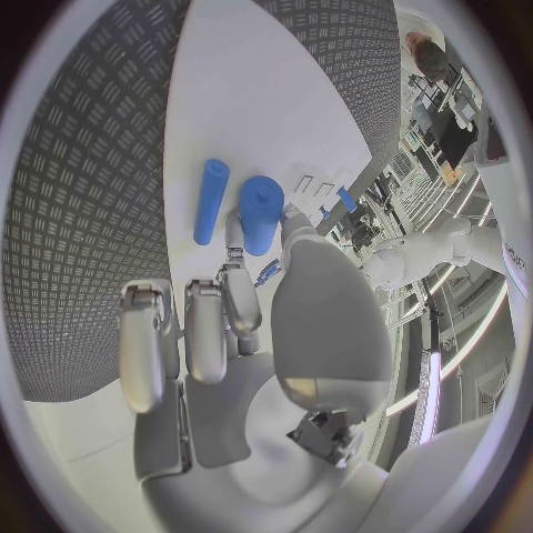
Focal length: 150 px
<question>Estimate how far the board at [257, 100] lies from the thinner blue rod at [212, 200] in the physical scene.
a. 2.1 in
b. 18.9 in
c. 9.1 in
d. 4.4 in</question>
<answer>a</answer>
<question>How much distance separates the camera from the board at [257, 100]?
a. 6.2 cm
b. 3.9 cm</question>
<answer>a</answer>
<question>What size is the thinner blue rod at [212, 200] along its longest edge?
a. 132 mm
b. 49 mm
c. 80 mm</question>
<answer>b</answer>
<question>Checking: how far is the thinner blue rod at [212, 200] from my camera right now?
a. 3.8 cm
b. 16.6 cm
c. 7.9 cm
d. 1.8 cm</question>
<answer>c</answer>
